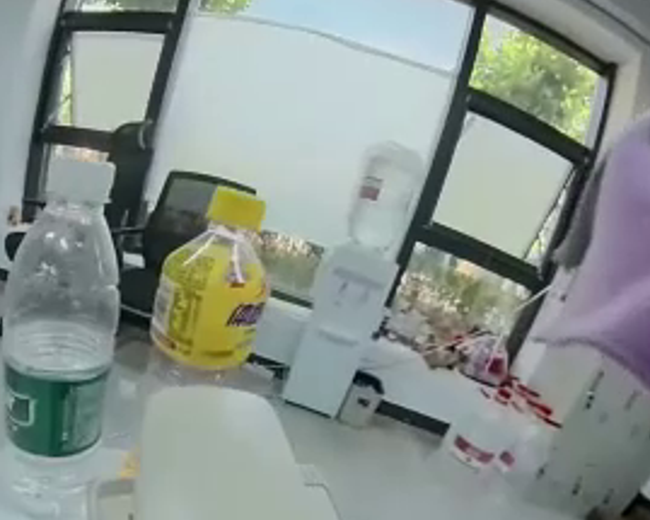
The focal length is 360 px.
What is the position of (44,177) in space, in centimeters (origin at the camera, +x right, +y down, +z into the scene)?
(-200.5, -74.0, 224.5)

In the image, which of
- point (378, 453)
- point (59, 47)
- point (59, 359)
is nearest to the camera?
point (59, 359)

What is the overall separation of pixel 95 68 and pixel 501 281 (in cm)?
301.6

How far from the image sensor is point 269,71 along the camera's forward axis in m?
2.235

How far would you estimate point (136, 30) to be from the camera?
7.006 feet

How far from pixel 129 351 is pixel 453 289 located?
1.961m

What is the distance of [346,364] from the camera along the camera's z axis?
1.792 meters

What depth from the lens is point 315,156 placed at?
2.295 metres

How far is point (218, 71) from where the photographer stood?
2.218 m

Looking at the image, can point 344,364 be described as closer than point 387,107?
Yes

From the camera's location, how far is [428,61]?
2264 mm

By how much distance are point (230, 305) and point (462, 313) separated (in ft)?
7.713

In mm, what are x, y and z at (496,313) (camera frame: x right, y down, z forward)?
(1104, 297, 2339)

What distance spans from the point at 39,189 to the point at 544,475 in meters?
3.726

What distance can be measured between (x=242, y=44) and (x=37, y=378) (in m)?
2.530

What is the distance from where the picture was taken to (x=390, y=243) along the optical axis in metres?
1.852

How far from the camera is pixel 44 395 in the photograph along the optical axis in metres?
0.137

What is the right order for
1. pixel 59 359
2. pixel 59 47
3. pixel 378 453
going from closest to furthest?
1. pixel 59 359
2. pixel 378 453
3. pixel 59 47

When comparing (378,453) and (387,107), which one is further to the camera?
(387,107)

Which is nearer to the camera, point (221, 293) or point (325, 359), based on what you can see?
point (221, 293)

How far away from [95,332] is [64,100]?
9.584 feet

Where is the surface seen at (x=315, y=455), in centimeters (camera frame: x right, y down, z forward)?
(-1.0, 85.4, 146.6)

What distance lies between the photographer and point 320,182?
2.309 m
